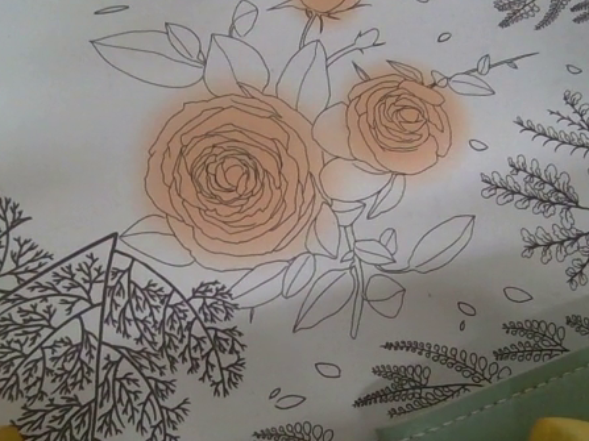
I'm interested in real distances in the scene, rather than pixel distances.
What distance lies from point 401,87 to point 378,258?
0.143 feet

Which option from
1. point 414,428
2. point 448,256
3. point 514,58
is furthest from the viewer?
point 514,58

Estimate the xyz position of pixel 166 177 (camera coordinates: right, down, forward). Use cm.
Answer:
(-2.8, -0.9, 11.0)

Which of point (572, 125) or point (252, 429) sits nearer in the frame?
point (252, 429)

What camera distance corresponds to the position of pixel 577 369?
10.2 centimetres

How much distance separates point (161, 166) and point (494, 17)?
9.6 cm

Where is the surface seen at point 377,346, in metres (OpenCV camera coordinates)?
(0.018, 0.027, 0.108)

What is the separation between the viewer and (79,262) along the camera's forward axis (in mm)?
102

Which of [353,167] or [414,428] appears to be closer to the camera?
[414,428]

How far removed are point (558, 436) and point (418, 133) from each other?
0.07 metres

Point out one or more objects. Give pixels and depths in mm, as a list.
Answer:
- flowery desk (37, 138): 107 mm

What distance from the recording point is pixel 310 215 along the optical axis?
114 millimetres

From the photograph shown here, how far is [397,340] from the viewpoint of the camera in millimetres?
110

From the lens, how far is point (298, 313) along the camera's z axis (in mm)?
107

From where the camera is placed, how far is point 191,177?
0.366 ft

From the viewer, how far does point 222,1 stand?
0.414 feet

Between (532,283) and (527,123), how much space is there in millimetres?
41

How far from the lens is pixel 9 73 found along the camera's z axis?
0.363 ft
